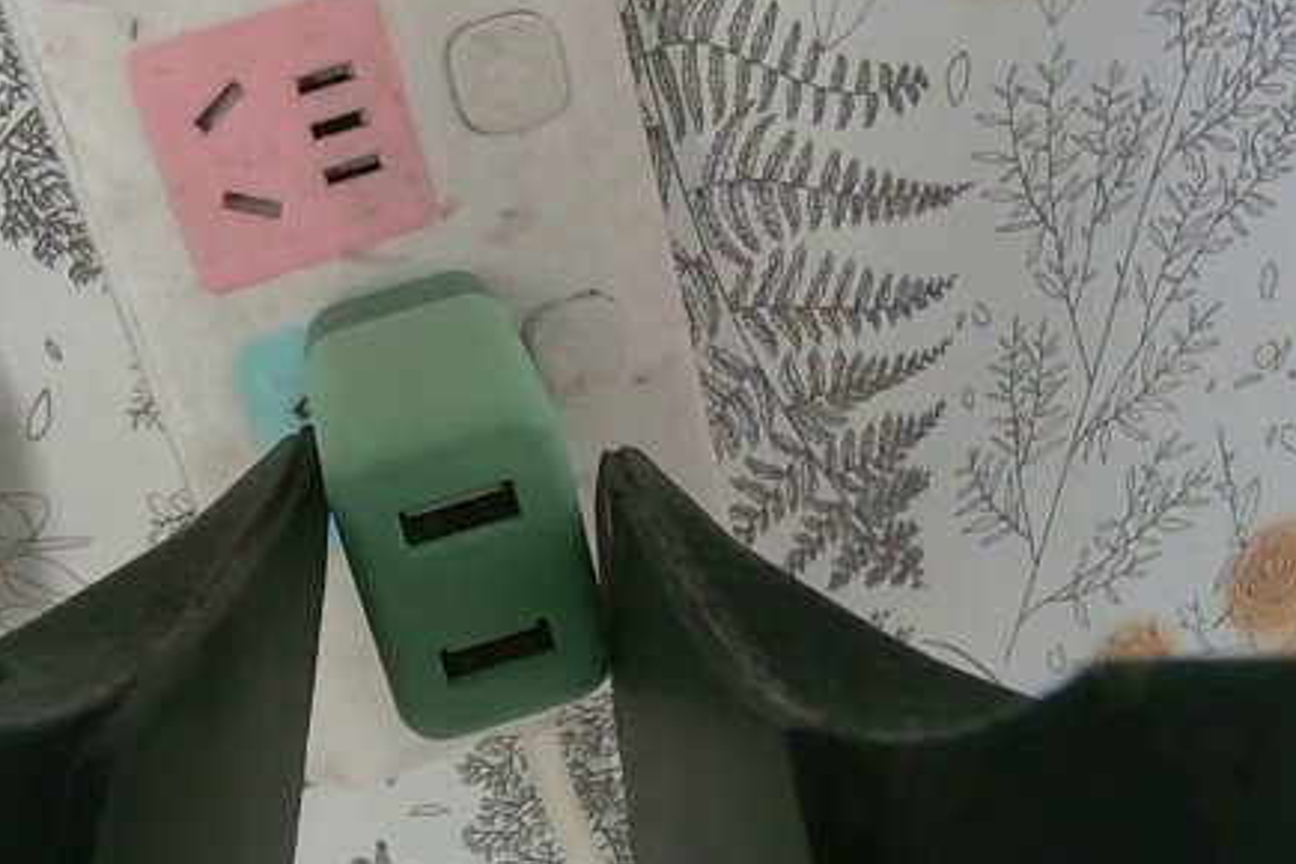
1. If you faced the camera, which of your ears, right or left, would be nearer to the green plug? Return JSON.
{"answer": "right"}
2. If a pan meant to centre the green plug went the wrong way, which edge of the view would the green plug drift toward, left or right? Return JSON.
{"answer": "left"}
